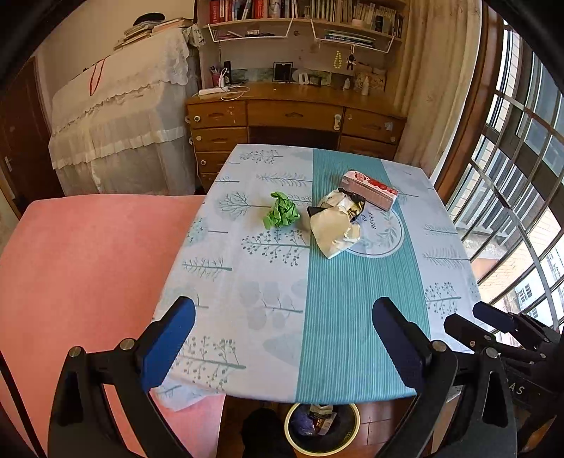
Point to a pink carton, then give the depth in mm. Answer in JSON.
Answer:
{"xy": [370, 190], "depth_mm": 465}

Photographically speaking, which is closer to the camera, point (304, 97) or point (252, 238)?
point (252, 238)

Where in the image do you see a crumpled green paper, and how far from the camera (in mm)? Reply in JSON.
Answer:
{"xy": [281, 210], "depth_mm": 409}

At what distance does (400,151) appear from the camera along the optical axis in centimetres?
93.5

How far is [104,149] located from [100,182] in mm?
269

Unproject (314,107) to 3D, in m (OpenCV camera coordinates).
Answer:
(0.165, -0.640, 0.914)

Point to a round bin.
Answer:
(323,428)

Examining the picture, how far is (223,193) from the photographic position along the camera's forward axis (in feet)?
1.621

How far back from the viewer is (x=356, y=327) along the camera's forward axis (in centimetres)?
30.2

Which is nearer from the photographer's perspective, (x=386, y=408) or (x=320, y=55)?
(x=386, y=408)

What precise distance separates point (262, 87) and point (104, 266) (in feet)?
3.938

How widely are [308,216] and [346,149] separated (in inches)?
32.12

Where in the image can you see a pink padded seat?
(81, 282)

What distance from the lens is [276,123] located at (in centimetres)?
100.6

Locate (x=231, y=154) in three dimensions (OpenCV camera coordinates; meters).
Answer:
(-0.152, -0.256, 0.616)

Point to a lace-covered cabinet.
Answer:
(120, 116)

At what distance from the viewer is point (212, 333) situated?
0.291m

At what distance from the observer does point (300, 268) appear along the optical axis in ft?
1.216

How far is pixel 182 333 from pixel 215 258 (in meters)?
0.293

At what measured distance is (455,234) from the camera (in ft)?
1.429

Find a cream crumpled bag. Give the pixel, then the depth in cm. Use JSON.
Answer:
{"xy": [335, 226], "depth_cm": 36.1}

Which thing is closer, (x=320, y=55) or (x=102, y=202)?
(x=102, y=202)

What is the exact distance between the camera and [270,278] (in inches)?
14.04
